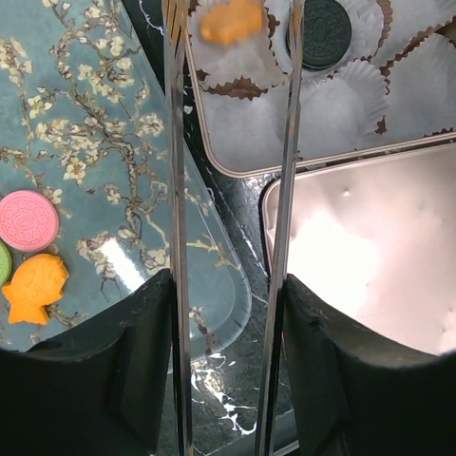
Operator: Which image direction, left or right, takes a centred tool toward the pink disc?
Robot: left
Operator: If the hand sits mid-frame, which side of it, right or left, has less room to spare because of the pink disc?
Robot: left
